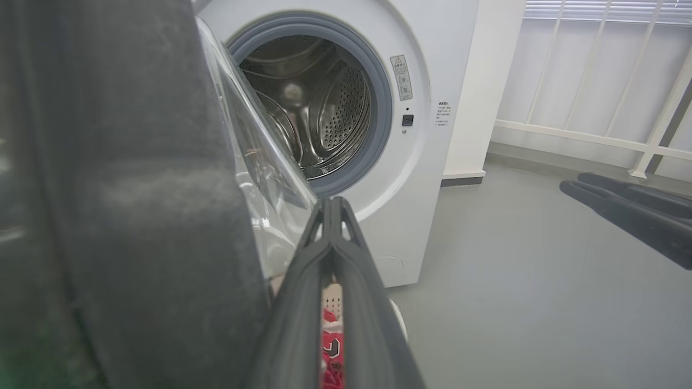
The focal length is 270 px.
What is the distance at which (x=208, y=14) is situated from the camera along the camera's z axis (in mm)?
379

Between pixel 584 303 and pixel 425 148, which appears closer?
pixel 425 148

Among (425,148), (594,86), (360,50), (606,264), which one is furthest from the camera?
(594,86)

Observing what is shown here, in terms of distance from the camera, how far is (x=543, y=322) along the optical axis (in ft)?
2.21

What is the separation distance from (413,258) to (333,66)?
595 mm

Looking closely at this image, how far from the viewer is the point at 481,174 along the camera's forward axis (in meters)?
1.37

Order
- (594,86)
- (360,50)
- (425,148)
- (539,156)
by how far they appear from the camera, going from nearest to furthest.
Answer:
(360,50) → (425,148) → (594,86) → (539,156)

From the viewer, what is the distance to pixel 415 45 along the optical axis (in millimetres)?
451

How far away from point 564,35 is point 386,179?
160.7 cm

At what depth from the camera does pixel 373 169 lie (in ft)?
1.85

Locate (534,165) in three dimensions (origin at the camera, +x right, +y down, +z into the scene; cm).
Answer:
(115.3, -17.7, 161.4)

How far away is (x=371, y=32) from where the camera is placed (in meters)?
0.44

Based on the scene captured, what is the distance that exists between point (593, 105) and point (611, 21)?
0.43 meters

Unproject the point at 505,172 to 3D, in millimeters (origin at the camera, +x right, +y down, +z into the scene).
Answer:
(931, -131, 1550)

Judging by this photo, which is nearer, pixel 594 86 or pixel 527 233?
pixel 527 233

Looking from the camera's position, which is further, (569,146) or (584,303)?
(569,146)

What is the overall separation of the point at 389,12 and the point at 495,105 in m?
0.99

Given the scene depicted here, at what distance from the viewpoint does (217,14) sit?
38.5 cm

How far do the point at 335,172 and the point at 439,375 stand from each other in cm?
48.2

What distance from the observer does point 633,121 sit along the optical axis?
53.75 inches

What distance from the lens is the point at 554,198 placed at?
1.27 metres

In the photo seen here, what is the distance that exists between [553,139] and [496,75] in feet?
2.85

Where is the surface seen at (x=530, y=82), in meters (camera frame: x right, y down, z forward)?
(1.131, -0.688, 1.590)
